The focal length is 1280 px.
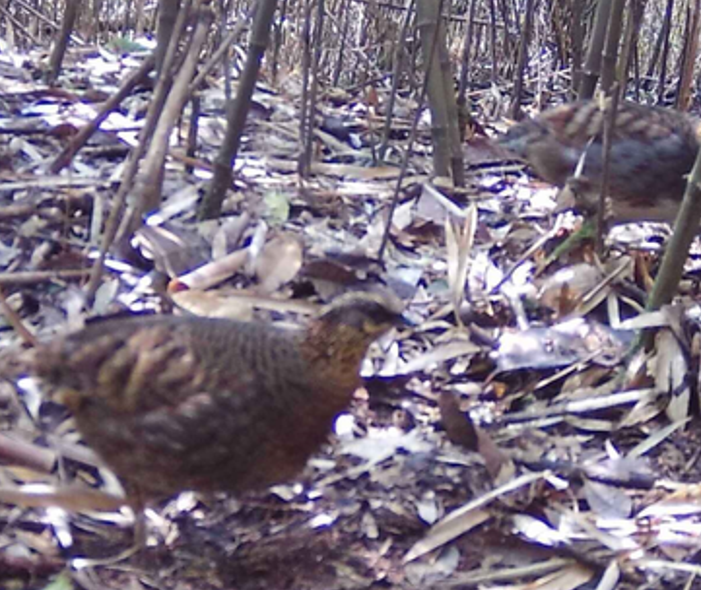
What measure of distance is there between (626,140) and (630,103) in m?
0.17

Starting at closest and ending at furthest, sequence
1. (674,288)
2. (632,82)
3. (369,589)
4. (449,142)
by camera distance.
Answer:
1. (369,589)
2. (674,288)
3. (449,142)
4. (632,82)

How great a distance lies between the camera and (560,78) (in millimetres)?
5440

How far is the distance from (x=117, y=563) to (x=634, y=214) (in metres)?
2.16

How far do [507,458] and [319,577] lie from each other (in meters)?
0.50

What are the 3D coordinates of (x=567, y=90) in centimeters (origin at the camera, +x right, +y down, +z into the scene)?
(92, -87, 535)

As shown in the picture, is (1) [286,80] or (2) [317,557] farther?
(1) [286,80]

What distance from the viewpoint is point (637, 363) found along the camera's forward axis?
111 inches

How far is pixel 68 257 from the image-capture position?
117 inches

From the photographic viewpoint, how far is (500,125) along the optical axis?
4812 millimetres

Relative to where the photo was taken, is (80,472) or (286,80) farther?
(286,80)

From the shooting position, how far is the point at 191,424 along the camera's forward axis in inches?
86.8

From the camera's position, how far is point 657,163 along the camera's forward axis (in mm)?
3959

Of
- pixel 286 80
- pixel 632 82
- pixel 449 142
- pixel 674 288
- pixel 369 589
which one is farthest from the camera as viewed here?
pixel 632 82

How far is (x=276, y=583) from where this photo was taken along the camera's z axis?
7.26 ft

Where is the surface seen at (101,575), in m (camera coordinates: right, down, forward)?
(-0.42, 0.47, 2.22)

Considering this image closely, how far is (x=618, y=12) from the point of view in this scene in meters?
3.02

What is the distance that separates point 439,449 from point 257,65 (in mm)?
1080

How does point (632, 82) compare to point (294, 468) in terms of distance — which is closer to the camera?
point (294, 468)

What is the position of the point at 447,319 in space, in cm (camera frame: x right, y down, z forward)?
(23, 6, 306)

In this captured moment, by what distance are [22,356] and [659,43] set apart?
3848mm

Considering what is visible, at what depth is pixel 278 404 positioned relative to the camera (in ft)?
7.39

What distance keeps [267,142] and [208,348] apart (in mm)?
1807
